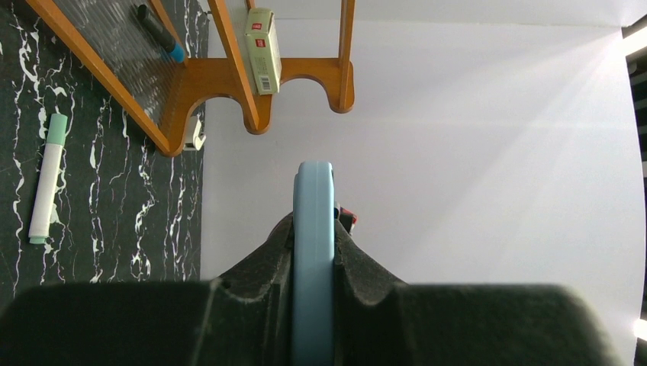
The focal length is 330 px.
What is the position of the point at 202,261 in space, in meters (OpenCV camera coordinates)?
(-0.257, 0.168, 0.737)

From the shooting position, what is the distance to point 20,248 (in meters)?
0.281

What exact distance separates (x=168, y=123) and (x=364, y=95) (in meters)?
0.428

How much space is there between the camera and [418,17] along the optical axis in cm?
75.1

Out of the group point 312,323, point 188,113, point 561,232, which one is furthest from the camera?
point 561,232

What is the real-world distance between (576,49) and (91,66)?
932 millimetres

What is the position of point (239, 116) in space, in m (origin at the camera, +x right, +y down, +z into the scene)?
(-0.181, -0.161, 0.761)

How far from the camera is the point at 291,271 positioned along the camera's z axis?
3.95 inches

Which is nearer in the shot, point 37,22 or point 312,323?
point 312,323

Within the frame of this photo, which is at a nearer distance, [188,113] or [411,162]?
[188,113]

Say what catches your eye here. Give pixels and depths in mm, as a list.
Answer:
- green-capped marker (47, 177): 298 mm
- case (313, 213): 105 mm

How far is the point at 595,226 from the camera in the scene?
70.2 cm

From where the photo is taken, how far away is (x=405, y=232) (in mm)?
726

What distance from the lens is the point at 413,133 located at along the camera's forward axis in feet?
2.425

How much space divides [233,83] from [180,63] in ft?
0.332

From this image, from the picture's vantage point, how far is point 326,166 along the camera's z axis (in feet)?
0.381

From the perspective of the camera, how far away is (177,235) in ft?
1.929

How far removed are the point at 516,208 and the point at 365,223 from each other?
33.1 cm
